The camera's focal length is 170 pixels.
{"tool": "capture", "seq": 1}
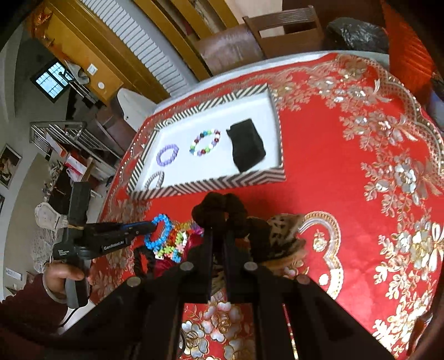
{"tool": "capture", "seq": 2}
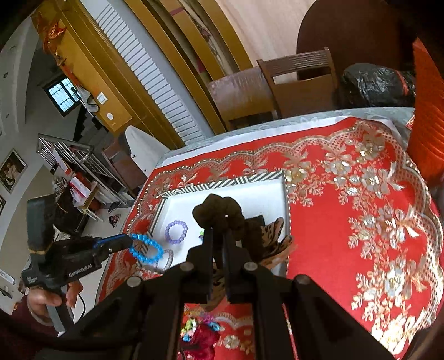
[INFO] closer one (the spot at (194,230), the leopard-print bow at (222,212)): The leopard-print bow at (222,212)
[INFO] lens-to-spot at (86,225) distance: 266.6 cm
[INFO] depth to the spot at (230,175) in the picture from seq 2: 44.9 cm
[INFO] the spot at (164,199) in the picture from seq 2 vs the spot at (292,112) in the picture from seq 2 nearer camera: The spot at (164,199) in the picture from seq 2
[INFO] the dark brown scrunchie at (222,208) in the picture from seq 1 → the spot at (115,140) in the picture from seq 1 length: 130.6 cm
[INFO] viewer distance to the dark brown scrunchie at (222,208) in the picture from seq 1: 14.5 cm
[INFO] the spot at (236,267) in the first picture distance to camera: 7.9 cm
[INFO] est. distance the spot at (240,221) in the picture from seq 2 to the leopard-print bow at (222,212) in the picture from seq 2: 1.8 cm
